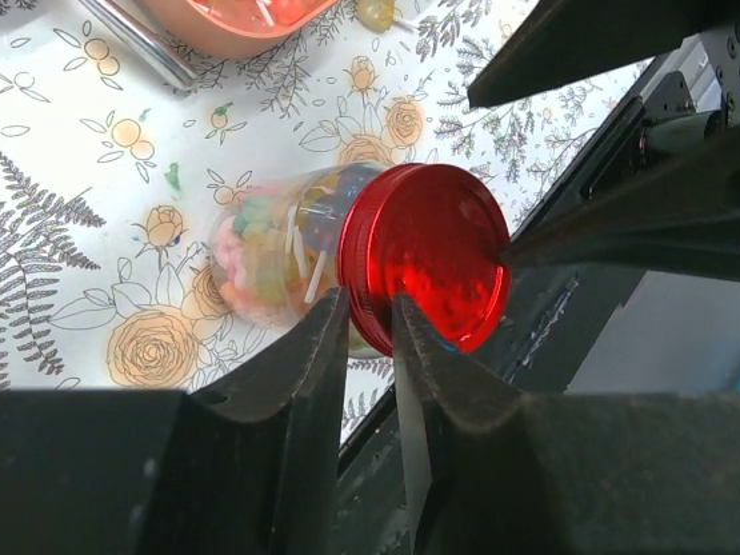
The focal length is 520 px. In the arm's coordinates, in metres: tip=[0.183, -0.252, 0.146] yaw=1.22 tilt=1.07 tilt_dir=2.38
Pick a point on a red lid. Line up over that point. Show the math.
Red lid: at (424, 231)
Going straight down, the gripper lands at: (293, 295)
Error right in the image ≈ 0.016 m
Error up in the image ≈ 0.021 m
Image right, in the arm's axes = (cos(yaw), sin(yaw)) = (cos(1.22), sin(1.22)) = (0.344, 0.939)
Image up, in the arm's axes = (-sin(yaw), cos(yaw)) = (-0.939, 0.344)
Move = error right · image right + error up · image up = 0.016 · (0.344, 0.939) + 0.021 · (-0.939, 0.344) = (-0.014, 0.022) m
Goal = tip + move = (0.183, -0.252) + (-0.014, 0.022) = (0.169, -0.230) m
Length of the move = √((-0.014)² + 0.022²) = 0.026 m
Already lined up (within 0.02 m)? 0.026 ≥ 0.02, so no
